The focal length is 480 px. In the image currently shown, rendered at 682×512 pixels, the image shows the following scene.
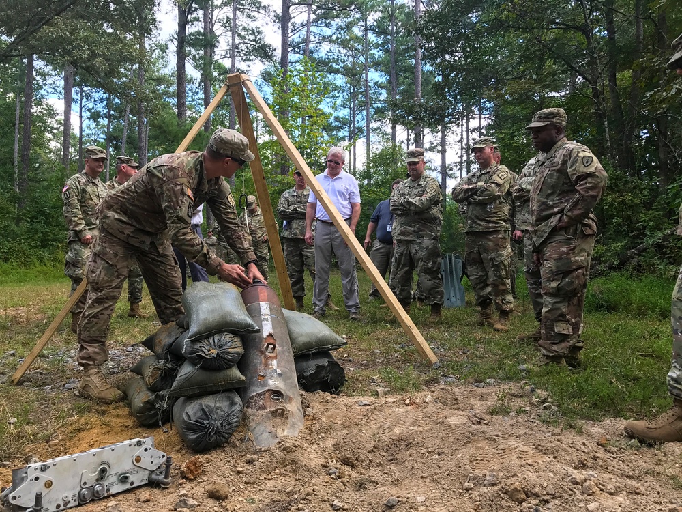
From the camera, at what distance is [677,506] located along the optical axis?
1888 mm

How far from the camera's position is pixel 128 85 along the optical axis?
47.1ft

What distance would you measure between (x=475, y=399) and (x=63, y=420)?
2.70 meters

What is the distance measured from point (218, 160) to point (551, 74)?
33.6ft

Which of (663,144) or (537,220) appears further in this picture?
(663,144)

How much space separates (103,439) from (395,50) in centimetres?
3364

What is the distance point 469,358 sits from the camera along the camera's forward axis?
14.3ft

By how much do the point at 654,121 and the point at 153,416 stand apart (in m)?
11.2

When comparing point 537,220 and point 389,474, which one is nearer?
point 389,474

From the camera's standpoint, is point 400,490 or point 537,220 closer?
point 400,490

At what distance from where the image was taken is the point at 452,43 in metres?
14.4

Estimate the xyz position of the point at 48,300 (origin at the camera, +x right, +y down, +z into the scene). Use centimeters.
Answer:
(-512, 78, 847)

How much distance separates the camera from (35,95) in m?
36.3

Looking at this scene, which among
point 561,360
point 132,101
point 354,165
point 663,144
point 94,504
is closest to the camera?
point 94,504

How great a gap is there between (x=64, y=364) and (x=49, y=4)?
11716 millimetres

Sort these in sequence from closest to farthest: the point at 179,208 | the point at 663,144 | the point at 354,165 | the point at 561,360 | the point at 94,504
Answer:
the point at 94,504 < the point at 179,208 < the point at 561,360 < the point at 663,144 < the point at 354,165

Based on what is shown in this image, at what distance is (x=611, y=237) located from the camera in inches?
373

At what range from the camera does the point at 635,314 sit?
6113 mm

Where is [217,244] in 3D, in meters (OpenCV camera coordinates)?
(-2.44, -0.22, 9.59)

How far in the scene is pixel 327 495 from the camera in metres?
2.16

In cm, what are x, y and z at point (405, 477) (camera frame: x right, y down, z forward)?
(31, 105, 230)

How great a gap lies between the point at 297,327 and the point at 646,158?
34.4 feet

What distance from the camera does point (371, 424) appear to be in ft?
9.31
